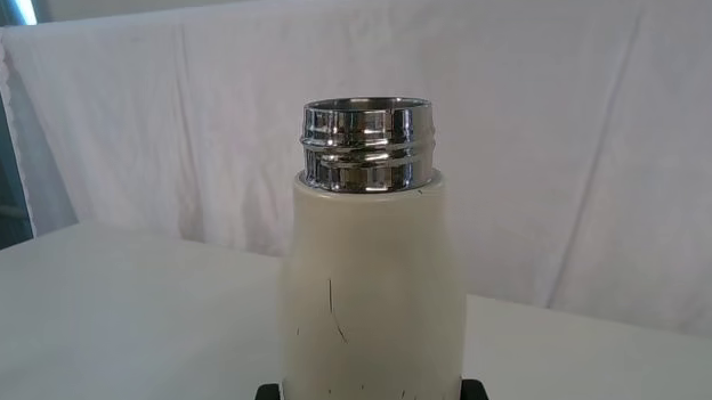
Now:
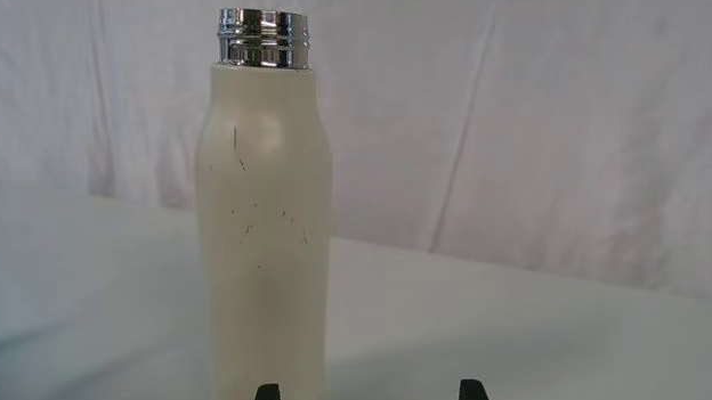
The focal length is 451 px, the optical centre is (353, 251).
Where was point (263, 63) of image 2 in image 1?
[368, 188]
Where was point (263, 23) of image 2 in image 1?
[367, 131]
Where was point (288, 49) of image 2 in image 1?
[405, 163]
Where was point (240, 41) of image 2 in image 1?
[334, 157]
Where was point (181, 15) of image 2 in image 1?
[263, 49]
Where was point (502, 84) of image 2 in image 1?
[649, 102]
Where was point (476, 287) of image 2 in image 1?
[621, 364]
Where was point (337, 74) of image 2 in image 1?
[434, 101]
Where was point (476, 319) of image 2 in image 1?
out of view
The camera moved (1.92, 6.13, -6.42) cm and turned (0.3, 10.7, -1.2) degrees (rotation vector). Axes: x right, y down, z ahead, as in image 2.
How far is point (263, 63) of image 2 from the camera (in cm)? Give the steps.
Match in image 1: (368, 188)
Lens distortion: small
Without the rotation = (368, 188) rotated by (-0.3, -10.7, 1.2) degrees = (285, 189)
Parallax in y = 189 − 63 = 126 px
Pixels from centre = 189 − 251 = -62 px
Depth = (focal length × move down − pixels from centre × move ahead) / parallax = (451 × 6.13 − (-62) × (-6.42)) / 126 = (2764.63 − 398.04) / 126 = 2366.59 / 126 = 18.8 cm
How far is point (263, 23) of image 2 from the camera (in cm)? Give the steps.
Match in image 1: (367, 131)
Lens distortion: small
Without the rotation = (367, 131) rotated by (-0.3, -10.7, 1.2) degrees = (285, 132)
Parallax in y = 132 − 23 = 109 px
Pixels from centre = 132 − 251 = -119 px
Depth = (focal length × move down − pixels from centre × move ahead) / parallax = (451 × 6.13 − (-119) × (-6.42)) / 109 = (2764.63 − 763.98) / 109 = 2000.65 / 109 = 18.4 cm
